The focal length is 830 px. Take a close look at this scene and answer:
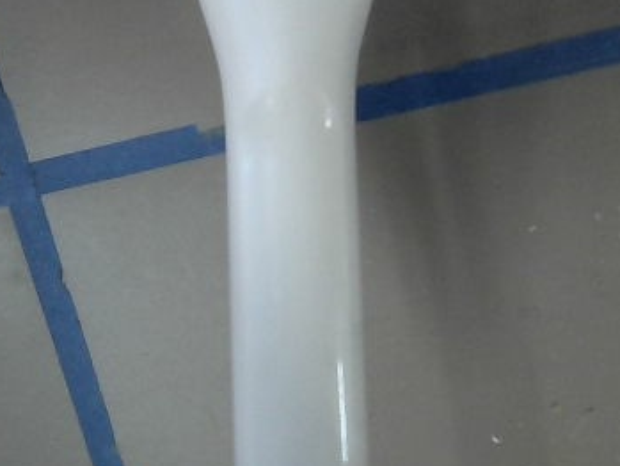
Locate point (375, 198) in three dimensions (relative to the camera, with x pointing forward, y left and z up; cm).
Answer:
(24.0, -1.9, 1.0)

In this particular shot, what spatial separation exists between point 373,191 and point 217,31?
10.3 centimetres

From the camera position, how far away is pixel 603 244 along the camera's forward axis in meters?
0.25

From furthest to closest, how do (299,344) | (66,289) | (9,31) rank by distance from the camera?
1. (66,289)
2. (9,31)
3. (299,344)

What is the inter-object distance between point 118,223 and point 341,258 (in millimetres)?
115

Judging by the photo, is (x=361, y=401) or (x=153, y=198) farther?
(x=153, y=198)

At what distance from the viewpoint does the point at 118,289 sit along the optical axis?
0.24 metres

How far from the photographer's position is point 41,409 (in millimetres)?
254

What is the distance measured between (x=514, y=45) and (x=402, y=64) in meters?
0.03

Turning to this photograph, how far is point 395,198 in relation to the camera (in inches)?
9.46

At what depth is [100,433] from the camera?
258mm

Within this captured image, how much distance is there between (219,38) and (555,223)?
13.6cm

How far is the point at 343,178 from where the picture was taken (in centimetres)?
14.2

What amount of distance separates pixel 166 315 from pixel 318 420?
0.391 feet

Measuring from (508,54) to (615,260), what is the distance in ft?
0.23

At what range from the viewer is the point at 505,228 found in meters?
0.24

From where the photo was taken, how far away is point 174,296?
0.24 meters

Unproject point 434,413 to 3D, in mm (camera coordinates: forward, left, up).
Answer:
(262, -39, -56)

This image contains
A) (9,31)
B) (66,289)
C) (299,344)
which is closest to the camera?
(299,344)

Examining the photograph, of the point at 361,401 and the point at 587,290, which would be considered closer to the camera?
the point at 361,401

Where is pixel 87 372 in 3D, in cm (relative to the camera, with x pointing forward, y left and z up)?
(25.1, 6.9, -4.3)

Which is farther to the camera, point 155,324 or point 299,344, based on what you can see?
point 155,324

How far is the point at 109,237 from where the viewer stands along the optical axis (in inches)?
9.40
